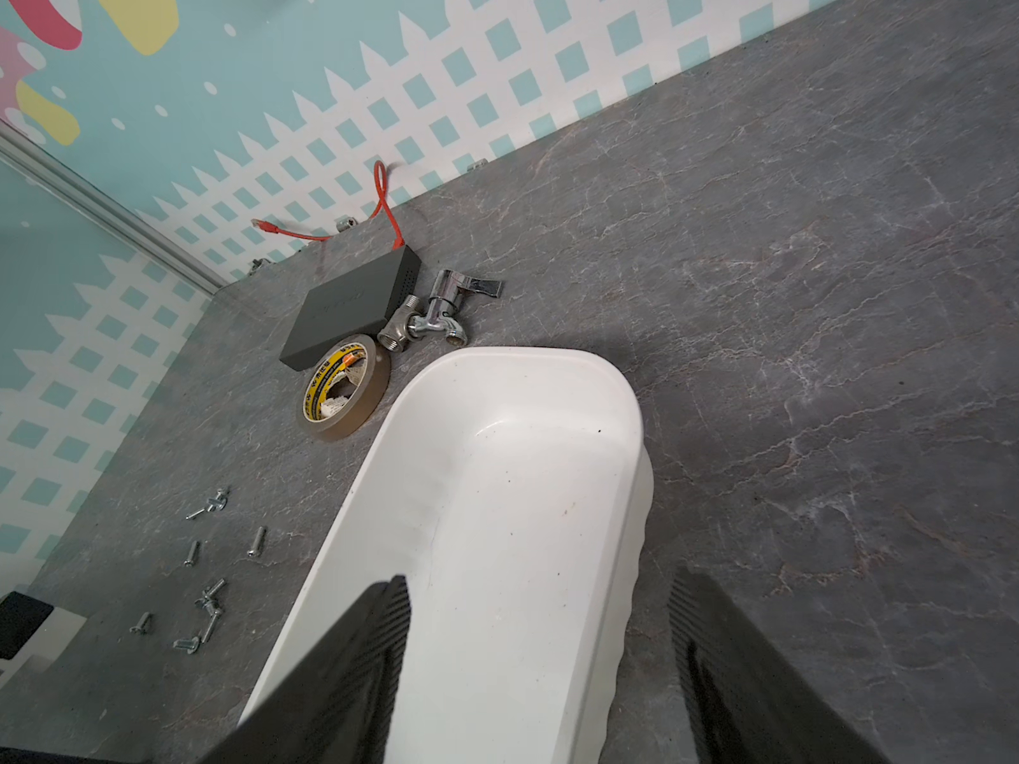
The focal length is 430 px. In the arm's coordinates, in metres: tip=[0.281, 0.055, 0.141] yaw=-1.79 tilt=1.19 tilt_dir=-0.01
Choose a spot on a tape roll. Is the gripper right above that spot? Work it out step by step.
Tape roll: pixel (350, 377)
Going straight down, the gripper lands at: (678, 673)
Offset right in the image ≈ -0.257 m
Offset up in the image ≈ 0.223 m
Image right, in the arm's axes = (cos(yaw), sin(yaw)) = (cos(-1.79), sin(-1.79)) = (-0.217, -0.976)
Image up, in the arm's axes = (-sin(yaw), cos(yaw)) = (0.976, -0.217)
Move = offset right * image right + offset up * image up = -0.257 * (-0.217, -0.976) + 0.223 * (0.976, -0.217) = (0.273, 0.202) m
New position = tip + move = (0.281, 0.055) + (0.273, 0.202) = (0.554, 0.257) m
Distance to move = sqrt(0.273^2 + 0.202^2) = 0.340 m
Lined up (within 0.02 m)? 0.340 >= 0.02, so no
